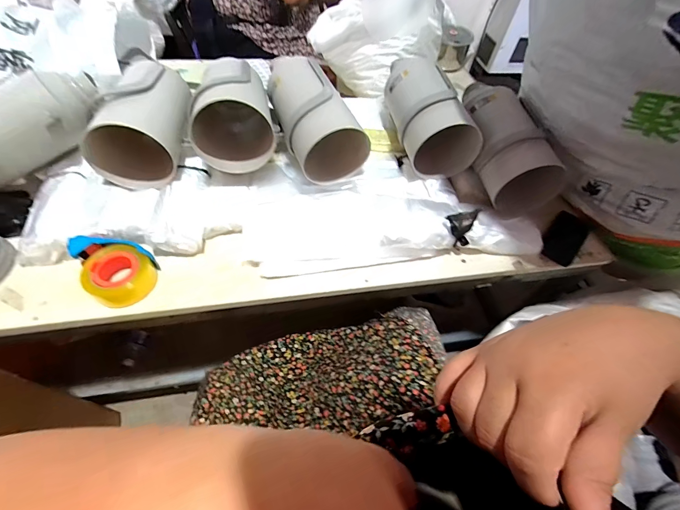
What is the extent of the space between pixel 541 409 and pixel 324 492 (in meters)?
0.105

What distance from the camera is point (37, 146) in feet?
2.133

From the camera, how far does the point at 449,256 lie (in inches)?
28.50

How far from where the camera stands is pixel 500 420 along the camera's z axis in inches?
6.51

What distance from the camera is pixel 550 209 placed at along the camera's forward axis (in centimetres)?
83.6

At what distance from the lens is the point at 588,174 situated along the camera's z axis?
694 millimetres

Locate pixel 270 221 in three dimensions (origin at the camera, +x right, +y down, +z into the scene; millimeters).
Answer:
(-145, -71, 681)

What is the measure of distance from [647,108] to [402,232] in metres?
0.413

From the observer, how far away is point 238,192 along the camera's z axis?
714 millimetres

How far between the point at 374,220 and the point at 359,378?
29.8 centimetres

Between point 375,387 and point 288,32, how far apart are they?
1.320 m

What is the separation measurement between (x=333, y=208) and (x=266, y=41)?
3.171 feet

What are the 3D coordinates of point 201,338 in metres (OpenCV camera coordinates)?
(-0.485, 0.290, 1.128)

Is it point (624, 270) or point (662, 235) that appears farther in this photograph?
point (624, 270)

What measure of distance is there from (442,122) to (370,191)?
0.650 ft

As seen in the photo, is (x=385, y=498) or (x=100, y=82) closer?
(x=385, y=498)

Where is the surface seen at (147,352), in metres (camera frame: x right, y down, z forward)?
(-0.648, 0.327, 1.087)

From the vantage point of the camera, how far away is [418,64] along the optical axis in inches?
32.07

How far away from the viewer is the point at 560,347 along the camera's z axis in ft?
0.551

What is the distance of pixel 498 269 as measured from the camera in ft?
2.366

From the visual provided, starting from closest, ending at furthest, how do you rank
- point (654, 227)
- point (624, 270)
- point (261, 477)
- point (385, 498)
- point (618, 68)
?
point (261, 477) < point (385, 498) < point (618, 68) < point (654, 227) < point (624, 270)

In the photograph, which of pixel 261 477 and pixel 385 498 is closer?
pixel 261 477

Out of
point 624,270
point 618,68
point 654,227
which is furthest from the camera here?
point 624,270
